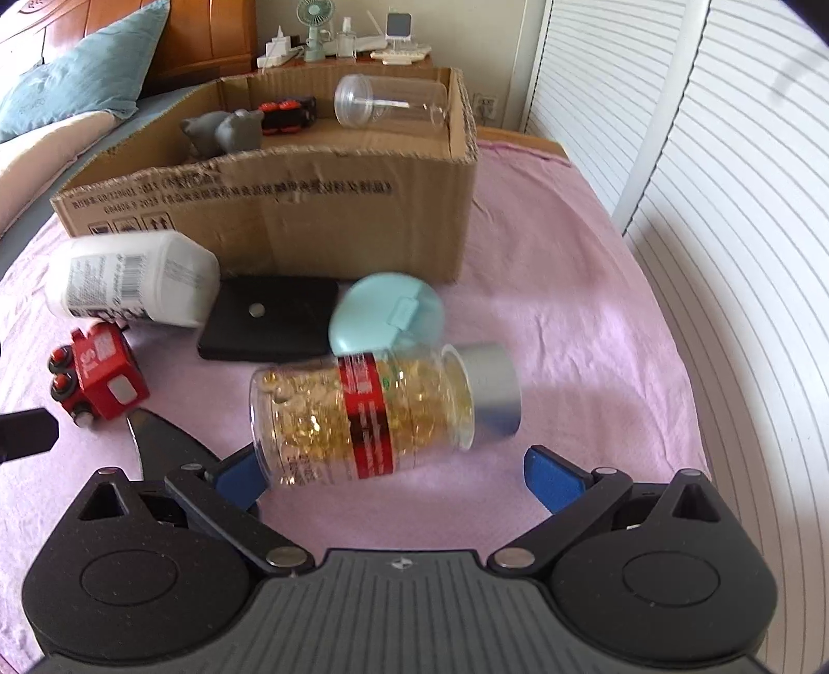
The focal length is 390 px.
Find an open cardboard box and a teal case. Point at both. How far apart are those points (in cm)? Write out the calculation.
Open cardboard box: pixel (290, 202), depth ≈ 16.1 cm
Teal case: pixel (389, 314), depth ≈ 16.8 cm
Difference in the image plane ≈ 6.8 cm
Depth difference = 16.8 - 16.1 = 0.7 cm
Straight-line distance = sqrt(difference in the image plane^2 + depth difference^2) = sqrt(6.8^2 + 0.7^2) = 6.8 cm
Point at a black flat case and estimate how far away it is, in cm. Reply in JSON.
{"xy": [270, 317], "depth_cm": 18.1}
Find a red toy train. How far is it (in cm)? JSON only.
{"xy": [99, 379], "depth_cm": 13.4}
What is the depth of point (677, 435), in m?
0.152
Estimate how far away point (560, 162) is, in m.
0.326
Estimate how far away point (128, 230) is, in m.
0.169
